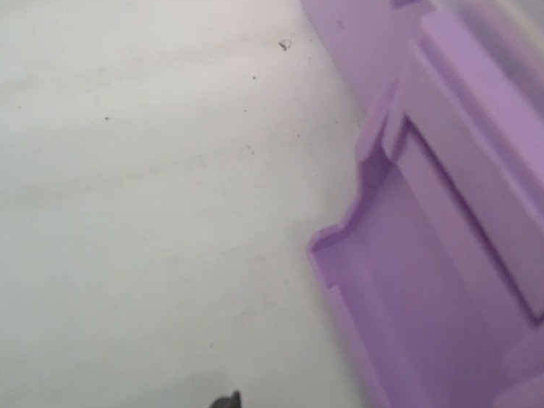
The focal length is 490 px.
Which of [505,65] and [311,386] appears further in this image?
[311,386]

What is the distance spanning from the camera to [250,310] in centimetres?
12.0

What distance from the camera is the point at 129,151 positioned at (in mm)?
148

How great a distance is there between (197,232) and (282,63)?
57 millimetres

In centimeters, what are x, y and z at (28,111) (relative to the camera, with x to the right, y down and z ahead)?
(-7.1, -2.7, 16.2)

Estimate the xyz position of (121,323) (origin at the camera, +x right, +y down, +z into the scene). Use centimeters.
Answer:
(-3.3, 2.5, 12.5)

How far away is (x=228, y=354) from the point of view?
0.382 ft

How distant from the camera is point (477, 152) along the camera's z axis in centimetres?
5.3

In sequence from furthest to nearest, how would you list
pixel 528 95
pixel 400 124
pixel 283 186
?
pixel 283 186
pixel 400 124
pixel 528 95

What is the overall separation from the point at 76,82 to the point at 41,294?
0.06 meters

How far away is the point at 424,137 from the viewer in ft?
0.21

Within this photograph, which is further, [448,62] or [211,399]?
[211,399]

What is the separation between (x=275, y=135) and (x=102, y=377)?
0.07 m

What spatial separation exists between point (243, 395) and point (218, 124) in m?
0.07

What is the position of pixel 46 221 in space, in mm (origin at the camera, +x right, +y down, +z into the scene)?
(-56, 3, 142)

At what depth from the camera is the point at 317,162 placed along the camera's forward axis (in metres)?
0.14

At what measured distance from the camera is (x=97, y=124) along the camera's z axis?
0.15m

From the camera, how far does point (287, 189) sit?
5.23 inches

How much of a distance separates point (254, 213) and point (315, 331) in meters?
0.03

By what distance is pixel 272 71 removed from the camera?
153 mm

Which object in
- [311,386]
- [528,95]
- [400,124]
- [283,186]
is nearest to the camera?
[528,95]

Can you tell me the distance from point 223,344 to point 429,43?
83mm
